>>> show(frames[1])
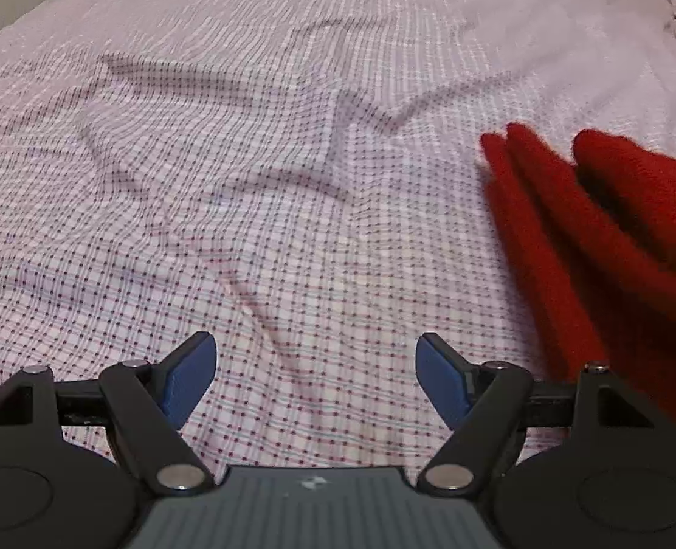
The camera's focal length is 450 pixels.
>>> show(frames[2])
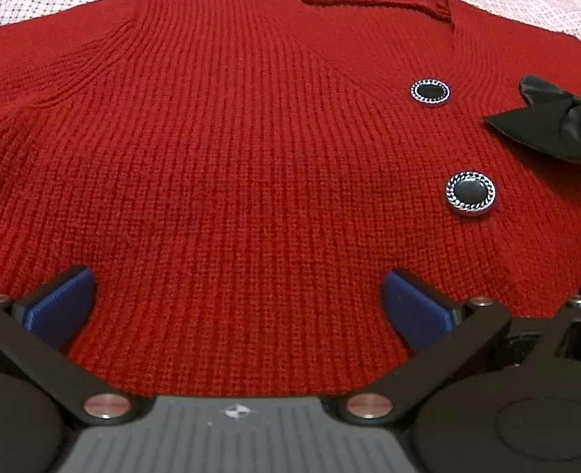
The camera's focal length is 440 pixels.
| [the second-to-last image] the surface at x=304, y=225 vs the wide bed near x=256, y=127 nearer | the surface at x=304, y=225 |
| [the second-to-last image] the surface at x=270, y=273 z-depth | 0.25 m |
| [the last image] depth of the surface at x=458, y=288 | 0.15 m |
